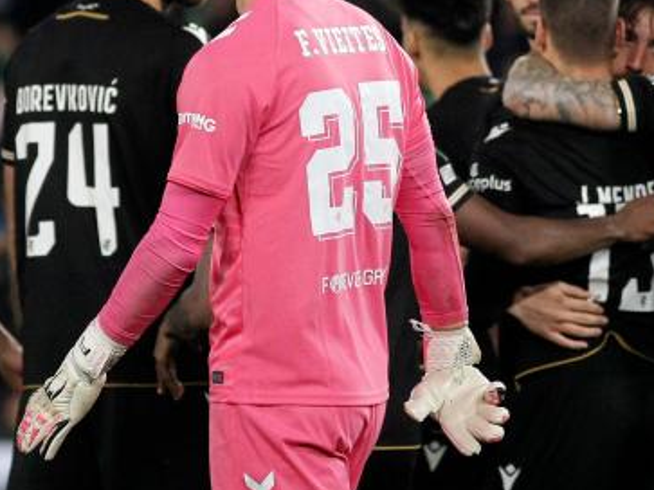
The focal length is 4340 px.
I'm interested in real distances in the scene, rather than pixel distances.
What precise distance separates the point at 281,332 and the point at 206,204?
398 millimetres

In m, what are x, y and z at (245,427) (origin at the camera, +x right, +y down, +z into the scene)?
(-0.20, 0.46, 10.86)

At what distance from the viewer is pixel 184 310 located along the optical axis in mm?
12768

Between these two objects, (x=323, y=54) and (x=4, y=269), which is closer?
(x=323, y=54)

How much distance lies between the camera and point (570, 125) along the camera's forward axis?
548 inches

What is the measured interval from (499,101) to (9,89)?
1.77 metres

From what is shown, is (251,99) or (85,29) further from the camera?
(85,29)

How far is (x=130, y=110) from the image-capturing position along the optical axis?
529 inches

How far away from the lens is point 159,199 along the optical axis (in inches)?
536

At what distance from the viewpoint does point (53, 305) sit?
13512 millimetres

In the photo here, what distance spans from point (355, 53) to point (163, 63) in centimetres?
245

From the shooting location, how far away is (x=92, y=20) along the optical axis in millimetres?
13626

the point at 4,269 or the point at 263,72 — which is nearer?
the point at 263,72

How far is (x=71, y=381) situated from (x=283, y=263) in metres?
0.61

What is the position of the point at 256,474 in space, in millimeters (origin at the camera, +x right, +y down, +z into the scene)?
(-175, 571, 10800)

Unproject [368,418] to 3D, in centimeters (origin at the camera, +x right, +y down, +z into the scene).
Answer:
(11, 44, 1111)

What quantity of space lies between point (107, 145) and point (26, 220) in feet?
1.44

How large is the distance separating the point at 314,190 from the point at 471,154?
4136 mm

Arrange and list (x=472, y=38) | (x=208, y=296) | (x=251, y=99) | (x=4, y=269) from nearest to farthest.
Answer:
1. (x=251, y=99)
2. (x=208, y=296)
3. (x=472, y=38)
4. (x=4, y=269)

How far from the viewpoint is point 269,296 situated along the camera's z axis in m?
10.9

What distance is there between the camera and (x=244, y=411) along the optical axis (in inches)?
428

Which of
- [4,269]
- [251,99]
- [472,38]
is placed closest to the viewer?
[251,99]

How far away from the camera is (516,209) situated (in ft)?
46.7
